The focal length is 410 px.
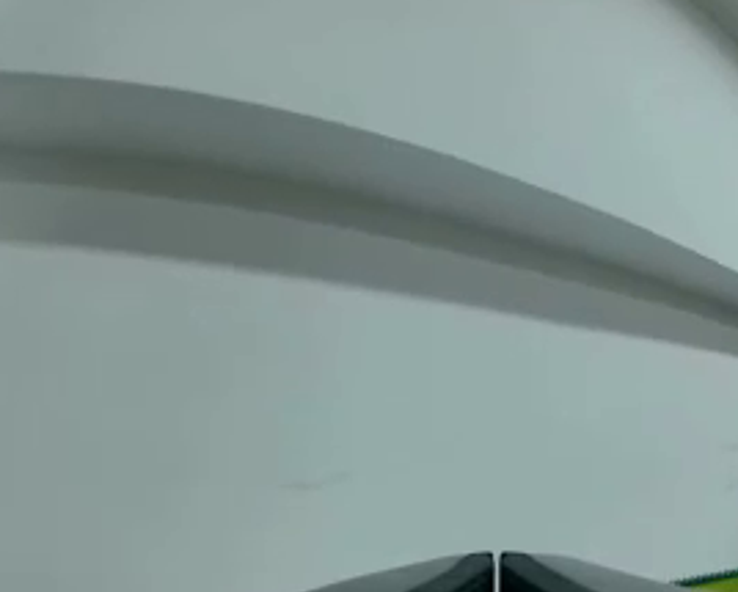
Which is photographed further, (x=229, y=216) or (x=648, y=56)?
(x=648, y=56)

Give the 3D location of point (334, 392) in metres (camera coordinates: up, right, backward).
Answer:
(-0.132, -0.050, -0.581)

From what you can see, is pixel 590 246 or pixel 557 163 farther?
pixel 590 246

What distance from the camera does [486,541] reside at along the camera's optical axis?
21.55 inches

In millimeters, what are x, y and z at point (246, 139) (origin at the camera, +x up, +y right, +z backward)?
(214, -172, -583)

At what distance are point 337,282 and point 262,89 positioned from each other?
28.1 cm

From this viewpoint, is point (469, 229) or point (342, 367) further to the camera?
point (469, 229)

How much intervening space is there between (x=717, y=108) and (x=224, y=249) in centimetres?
153.0

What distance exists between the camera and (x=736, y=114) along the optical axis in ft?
3.707

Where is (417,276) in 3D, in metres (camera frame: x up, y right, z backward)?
(0.032, 0.077, -0.682)

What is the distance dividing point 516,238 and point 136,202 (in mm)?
636

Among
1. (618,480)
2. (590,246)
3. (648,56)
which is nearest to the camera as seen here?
(618,480)

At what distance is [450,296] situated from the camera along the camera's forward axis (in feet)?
2.253

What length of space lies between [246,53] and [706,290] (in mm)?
1139

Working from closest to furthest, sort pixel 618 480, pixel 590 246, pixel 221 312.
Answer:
pixel 221 312
pixel 618 480
pixel 590 246

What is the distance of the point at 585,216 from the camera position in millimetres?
663

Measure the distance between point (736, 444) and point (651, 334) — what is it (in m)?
0.448

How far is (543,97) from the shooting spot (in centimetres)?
70.2

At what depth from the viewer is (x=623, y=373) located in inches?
29.07

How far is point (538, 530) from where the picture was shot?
1.879ft

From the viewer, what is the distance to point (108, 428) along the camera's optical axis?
0.496 m

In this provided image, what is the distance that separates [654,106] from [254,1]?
0.916 meters

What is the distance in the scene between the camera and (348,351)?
1.997ft
